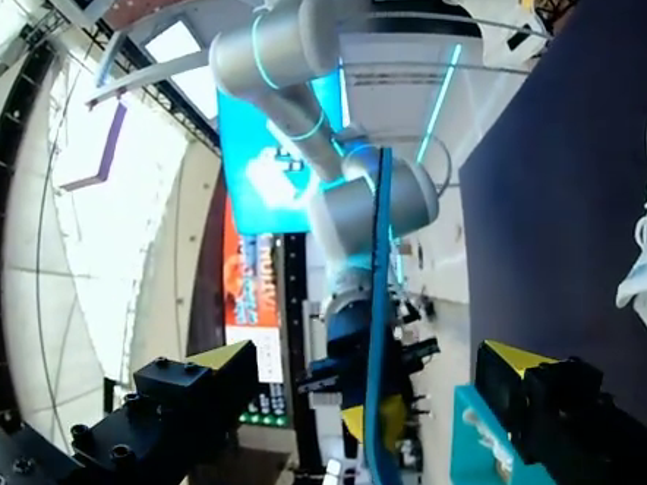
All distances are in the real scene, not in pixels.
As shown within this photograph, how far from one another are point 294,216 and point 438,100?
3.332 metres

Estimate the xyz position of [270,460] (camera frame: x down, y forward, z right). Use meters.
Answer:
(5.620, 6.516, -1.599)

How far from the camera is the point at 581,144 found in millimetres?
323

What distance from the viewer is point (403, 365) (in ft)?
0.805

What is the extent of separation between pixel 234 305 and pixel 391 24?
633.9 centimetres

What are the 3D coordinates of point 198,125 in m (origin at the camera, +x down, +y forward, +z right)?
(-2.093, 5.100, -2.367)

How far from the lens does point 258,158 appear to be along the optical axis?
4.981ft

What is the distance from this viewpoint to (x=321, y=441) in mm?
6716

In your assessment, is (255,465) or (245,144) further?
(255,465)

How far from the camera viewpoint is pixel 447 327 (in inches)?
169.87

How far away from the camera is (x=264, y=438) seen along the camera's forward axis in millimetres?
6667

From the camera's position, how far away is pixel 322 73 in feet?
1.267

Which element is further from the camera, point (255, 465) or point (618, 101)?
point (255, 465)

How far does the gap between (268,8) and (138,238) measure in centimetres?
570.7

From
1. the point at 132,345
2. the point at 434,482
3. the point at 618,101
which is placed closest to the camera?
the point at 618,101

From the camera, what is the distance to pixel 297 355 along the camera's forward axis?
670.7cm

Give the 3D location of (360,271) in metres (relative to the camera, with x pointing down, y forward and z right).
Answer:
(0.038, 0.396, 0.048)

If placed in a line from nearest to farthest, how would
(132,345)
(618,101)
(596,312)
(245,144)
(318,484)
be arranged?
(618,101), (596,312), (245,144), (132,345), (318,484)

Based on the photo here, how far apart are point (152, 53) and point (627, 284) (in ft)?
11.501

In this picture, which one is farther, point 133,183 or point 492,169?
point 133,183

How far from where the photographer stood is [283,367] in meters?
6.684

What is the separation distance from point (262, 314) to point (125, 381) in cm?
353.4

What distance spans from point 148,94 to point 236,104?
384.5 cm
